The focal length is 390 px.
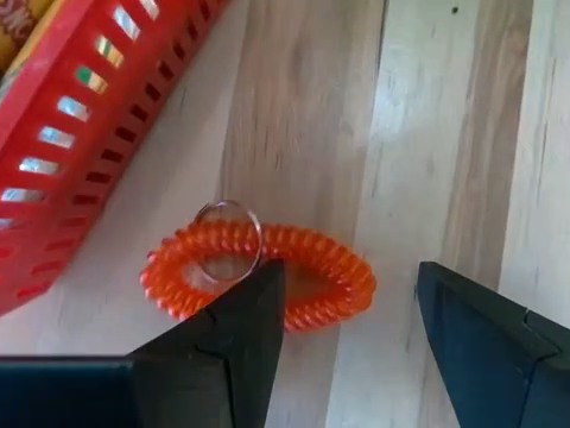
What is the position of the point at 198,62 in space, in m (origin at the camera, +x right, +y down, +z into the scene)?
(-0.027, -0.048, 0.124)

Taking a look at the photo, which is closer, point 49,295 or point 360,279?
point 360,279

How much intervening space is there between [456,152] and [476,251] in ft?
0.098

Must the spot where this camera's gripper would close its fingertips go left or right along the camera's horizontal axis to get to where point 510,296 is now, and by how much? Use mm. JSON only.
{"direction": "right", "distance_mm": 46}

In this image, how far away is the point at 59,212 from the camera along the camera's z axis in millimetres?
103

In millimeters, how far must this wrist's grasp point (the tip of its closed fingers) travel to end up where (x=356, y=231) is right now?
16

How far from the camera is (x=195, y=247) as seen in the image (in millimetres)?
109

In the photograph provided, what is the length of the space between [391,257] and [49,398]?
9.2cm

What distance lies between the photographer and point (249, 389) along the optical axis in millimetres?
71

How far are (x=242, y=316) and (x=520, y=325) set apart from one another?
0.050m

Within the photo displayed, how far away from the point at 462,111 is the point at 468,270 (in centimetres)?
4.8

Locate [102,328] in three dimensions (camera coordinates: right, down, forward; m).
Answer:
(-0.056, 0.035, 0.122)

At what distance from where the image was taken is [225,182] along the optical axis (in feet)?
0.395

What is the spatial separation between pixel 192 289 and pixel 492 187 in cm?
9.2

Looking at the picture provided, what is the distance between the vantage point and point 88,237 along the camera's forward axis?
0.411 ft

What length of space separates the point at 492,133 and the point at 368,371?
80 mm

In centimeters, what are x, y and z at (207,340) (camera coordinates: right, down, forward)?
(-1.3, 2.1, 6.4)

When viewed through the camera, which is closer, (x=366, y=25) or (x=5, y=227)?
(x=5, y=227)

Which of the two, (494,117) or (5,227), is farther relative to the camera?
(494,117)

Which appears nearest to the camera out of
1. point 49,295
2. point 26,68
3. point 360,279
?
point 26,68

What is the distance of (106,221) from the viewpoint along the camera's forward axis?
12.5cm

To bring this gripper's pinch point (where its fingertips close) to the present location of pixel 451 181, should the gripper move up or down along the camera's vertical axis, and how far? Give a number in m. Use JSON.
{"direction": "up", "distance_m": 0.030}

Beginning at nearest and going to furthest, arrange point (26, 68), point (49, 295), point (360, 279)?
point (26, 68) → point (360, 279) → point (49, 295)

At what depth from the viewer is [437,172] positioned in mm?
112

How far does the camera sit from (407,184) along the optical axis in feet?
0.370

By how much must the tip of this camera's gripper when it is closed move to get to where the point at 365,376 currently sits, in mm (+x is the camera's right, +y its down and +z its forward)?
(4, 28, 2)

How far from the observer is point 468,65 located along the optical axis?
113mm
